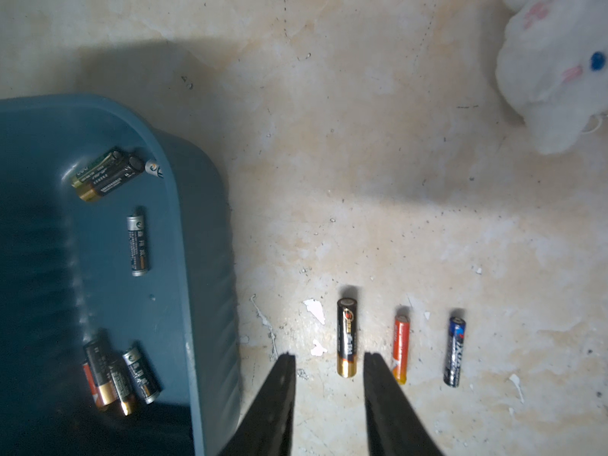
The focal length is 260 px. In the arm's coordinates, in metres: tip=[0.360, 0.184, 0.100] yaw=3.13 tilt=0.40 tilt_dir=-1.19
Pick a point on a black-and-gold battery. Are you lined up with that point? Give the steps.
Black-and-gold battery: pixel (347, 337)
Where the gripper would land: (343, 289)
Error right in the image ≈ 0.003 m
Error up in the image ≈ -0.027 m
Image right, in the arm's axes = (cos(yaw), sin(yaw)) = (cos(3.13), sin(3.13)) = (-1.000, 0.012)
Image up, in the arm's axes = (-sin(yaw), cos(yaw)) = (-0.012, -1.000)
Move = error right · image right + error up · image up = 0.003 · (-1.000, 0.012) + (-0.027) · (-0.012, -1.000) = (-0.003, 0.027) m
New position = tip + move = (0.360, 0.184) + (-0.003, 0.027) = (0.357, 0.211) m
Distance to move = √((-0.003)² + 0.027²) = 0.027 m
Lined up (within 0.02 m)? 0.027 ≥ 0.02, so no
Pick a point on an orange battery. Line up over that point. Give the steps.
Orange battery: pixel (400, 350)
Where the gripper would land: (343, 289)
Error right in the image ≈ 0.038 m
Error up in the image ≈ -0.034 m
Image right, in the arm's axes = (cos(yaw), sin(yaw)) = (cos(3.13), sin(3.13)) = (-1.000, 0.012)
Image up, in the arm's axes = (-sin(yaw), cos(yaw)) = (-0.012, -1.000)
Move = error right · image right + error up · image up = 0.038 · (-1.000, 0.012) + (-0.034) · (-0.012, -1.000) = (-0.038, 0.034) m
New position = tip + move = (0.360, 0.184) + (-0.038, 0.034) = (0.322, 0.218) m
Distance to move = √((-0.038)² + 0.034²) = 0.051 m
Lined up before the move (within 0.02 m)? 0.051 ≥ 0.02, so no
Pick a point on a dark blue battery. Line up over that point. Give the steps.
Dark blue battery: pixel (455, 352)
Where the gripper would land: (343, 289)
Error right in the image ≈ 0.072 m
Error up in the image ≈ -0.032 m
Image right, in the arm's axes = (cos(yaw), sin(yaw)) = (cos(3.13), sin(3.13)) = (-1.000, 0.012)
Image up, in the arm's axes = (-sin(yaw), cos(yaw)) = (-0.012, -1.000)
Move = error right · image right + error up · image up = 0.072 · (-1.000, 0.012) + (-0.032) · (-0.012, -1.000) = (-0.072, 0.033) m
New position = tip + move = (0.360, 0.184) + (-0.072, 0.033) = (0.288, 0.217) m
Distance to move = √((-0.072)² + 0.033²) = 0.079 m
Lined up before the move (within 0.02 m)? 0.079 ≥ 0.02, so no
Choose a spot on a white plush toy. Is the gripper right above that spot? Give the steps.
White plush toy: pixel (577, 67)
Where the gripper would land: (343, 289)
Error right in the image ≈ 0.104 m
Error up in the image ≈ 0.116 m
Image right, in the arm's axes = (cos(yaw), sin(yaw)) = (cos(3.13), sin(3.13)) = (-1.000, 0.012)
Image up, in the arm's axes = (-sin(yaw), cos(yaw)) = (-0.012, -1.000)
Move = error right · image right + error up · image up = 0.104 · (-1.000, 0.012) + 0.116 · (-0.012, -1.000) = (-0.105, -0.115) m
New position = tip + move = (0.360, 0.184) + (-0.105, -0.115) = (0.255, 0.069) m
Distance to move = √((-0.105)² + (-0.115)²) = 0.156 m
Lined up (within 0.02 m)? 0.156 ≥ 0.02, so no
